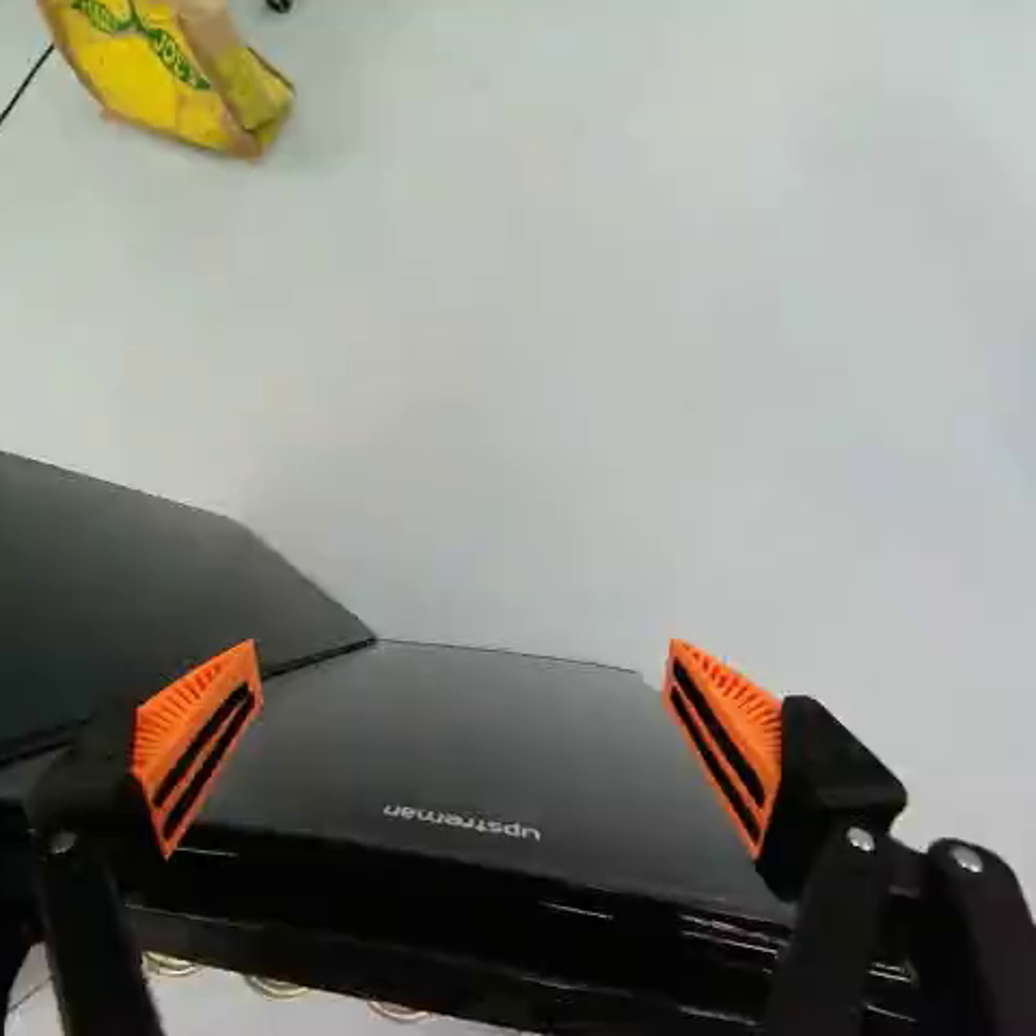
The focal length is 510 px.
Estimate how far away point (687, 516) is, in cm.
95.1
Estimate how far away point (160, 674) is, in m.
0.384
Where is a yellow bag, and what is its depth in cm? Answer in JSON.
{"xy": [167, 74], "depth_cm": 100.9}
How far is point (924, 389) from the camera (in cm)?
93.2
